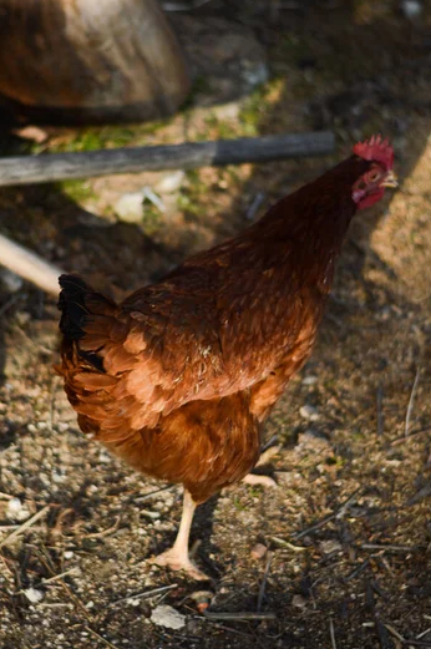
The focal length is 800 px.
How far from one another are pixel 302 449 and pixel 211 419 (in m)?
0.78

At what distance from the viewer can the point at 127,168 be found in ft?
11.9

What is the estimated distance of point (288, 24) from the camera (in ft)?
16.0

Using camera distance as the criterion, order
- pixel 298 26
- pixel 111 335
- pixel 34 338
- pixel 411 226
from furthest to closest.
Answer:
pixel 298 26 → pixel 411 226 → pixel 34 338 → pixel 111 335

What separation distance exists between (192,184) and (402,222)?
3.62 feet

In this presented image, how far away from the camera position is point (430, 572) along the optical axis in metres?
2.83

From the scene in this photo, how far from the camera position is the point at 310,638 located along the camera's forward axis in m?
2.68

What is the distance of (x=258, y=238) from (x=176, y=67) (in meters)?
1.70

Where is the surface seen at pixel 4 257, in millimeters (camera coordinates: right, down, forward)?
(-844, -269, 3194)

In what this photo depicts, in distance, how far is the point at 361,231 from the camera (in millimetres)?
4056

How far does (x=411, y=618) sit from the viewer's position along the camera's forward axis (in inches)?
107

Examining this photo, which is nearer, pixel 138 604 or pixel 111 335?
pixel 111 335

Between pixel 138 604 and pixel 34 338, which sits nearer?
pixel 138 604

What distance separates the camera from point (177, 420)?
256 centimetres

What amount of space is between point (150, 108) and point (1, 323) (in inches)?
55.9

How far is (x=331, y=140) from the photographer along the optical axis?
4.02 meters

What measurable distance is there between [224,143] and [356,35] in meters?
1.59

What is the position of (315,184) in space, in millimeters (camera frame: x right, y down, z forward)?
(366, -510, 2907)

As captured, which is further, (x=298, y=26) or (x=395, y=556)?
(x=298, y=26)

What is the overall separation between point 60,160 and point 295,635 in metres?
2.15

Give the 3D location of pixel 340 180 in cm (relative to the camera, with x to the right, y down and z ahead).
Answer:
(46, -53, 291)

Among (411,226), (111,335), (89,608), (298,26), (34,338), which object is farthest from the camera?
(298,26)

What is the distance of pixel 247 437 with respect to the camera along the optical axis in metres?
2.73
